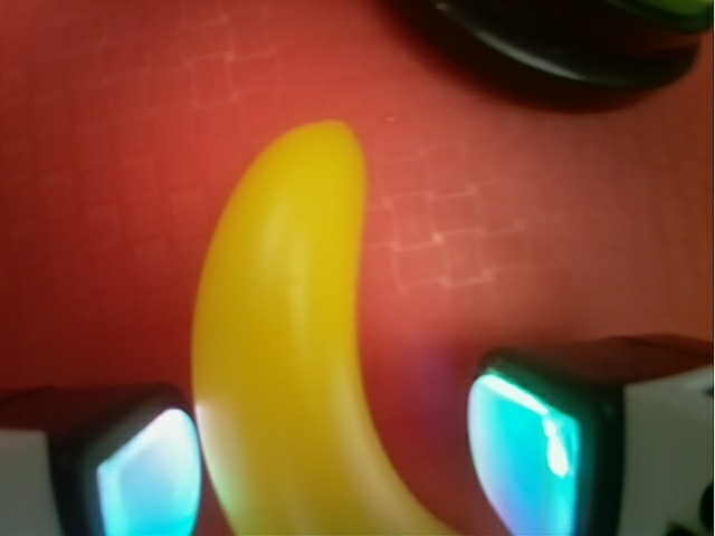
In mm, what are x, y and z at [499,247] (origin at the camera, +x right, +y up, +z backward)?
(38, 6, -87)

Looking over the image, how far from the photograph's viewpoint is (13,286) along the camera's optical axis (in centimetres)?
8.0

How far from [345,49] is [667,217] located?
0.093m

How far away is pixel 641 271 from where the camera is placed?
0.089 metres

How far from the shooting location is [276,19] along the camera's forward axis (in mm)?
85

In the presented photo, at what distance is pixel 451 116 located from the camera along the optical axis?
0.285ft

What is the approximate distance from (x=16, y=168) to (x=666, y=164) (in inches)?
6.48

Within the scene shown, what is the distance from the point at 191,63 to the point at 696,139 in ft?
0.445

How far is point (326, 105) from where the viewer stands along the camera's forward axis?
3.37 inches

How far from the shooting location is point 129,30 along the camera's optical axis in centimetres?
8.3

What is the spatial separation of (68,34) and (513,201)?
117mm

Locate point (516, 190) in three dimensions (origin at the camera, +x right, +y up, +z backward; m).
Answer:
(0.043, 0.020, -0.087)

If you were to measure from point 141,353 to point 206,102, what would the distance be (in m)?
0.060

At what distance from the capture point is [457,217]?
8.7cm

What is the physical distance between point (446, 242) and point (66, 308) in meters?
0.089

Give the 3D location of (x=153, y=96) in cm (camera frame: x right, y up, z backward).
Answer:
(-4.4, 4.2, -8.3)

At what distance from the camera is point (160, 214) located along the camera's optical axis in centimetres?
8.3

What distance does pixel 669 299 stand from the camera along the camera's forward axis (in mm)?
89
